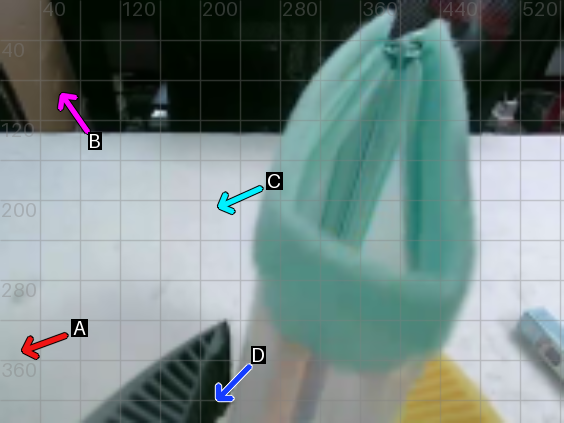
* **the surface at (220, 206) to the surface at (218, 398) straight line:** 11.8 inches.
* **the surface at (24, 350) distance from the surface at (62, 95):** 40.0 inches.
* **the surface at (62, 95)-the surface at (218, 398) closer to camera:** The surface at (218, 398).
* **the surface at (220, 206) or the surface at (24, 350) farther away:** The surface at (220, 206).
